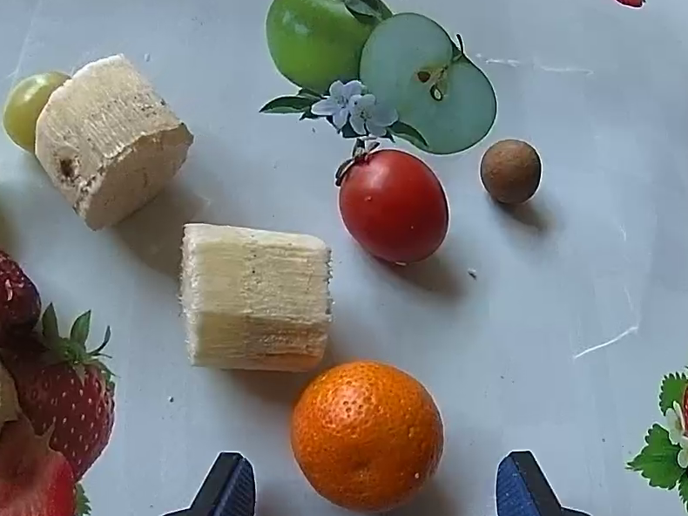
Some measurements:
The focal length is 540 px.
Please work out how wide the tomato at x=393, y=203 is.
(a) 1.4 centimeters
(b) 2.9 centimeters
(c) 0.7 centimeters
b
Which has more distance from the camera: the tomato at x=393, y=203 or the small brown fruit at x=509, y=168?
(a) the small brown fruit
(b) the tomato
a
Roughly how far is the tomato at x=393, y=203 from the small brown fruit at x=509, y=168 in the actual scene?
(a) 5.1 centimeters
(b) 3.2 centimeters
a
